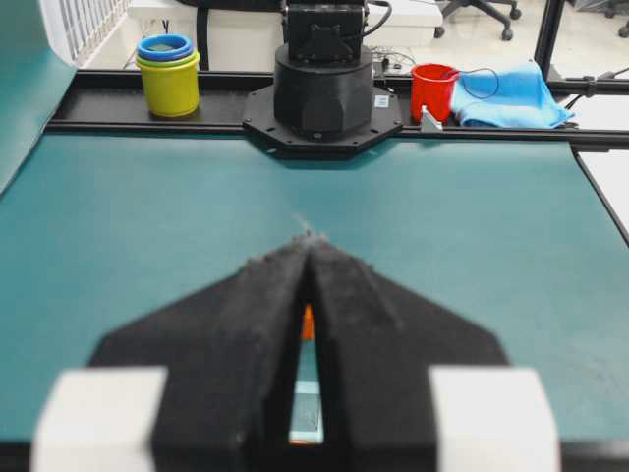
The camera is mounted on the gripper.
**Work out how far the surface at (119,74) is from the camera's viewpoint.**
41 inches.

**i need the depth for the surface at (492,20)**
139 inches.

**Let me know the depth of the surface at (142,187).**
31 inches.

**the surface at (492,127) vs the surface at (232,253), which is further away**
The surface at (492,127).

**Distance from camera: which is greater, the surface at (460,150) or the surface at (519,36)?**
The surface at (519,36).

